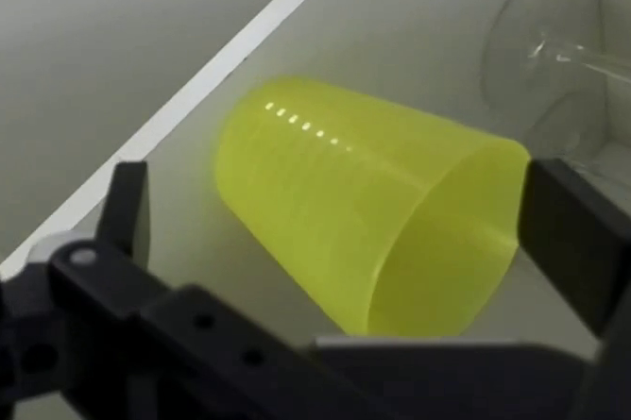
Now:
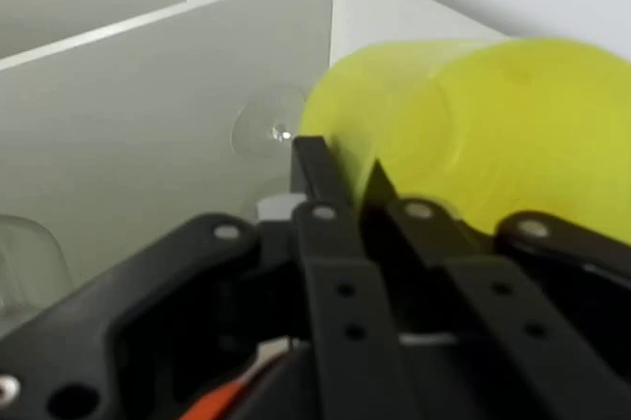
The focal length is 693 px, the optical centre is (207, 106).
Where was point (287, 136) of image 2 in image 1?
[559, 41]
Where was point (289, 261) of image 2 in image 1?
on the gripper
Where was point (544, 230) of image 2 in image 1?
on the gripper
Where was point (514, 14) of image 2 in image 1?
out of view
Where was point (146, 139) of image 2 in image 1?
hidden
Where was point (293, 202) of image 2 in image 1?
on the gripper
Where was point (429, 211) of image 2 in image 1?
on the gripper
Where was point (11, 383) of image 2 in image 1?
on the gripper
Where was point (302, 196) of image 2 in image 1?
on the gripper
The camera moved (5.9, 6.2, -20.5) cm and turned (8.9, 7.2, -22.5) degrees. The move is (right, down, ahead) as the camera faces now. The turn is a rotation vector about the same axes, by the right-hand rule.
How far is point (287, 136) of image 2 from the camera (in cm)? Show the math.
Match in image 1: (559, 41)
Lens distortion: small
Without the rotation = (559, 41) rotated by (-8.9, -7.2, 22.5) degrees = (439, 264)
Shift in x = 439 - 287 = 152 px
Pixels from centre = 439 - 207 = 232 px
Depth = (focal length × move right - pixels from centre × move ahead) / shift = (693 × 5.9 - 232 × (-20.5)) / 152 = (4088.7 - (-4756)) / 152 = 8844.7 / 152 = 58.2 cm
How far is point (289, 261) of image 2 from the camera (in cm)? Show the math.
Match in image 1: it moves with the camera, so can't triangulate
Depth by eye ≈ 12.1 cm
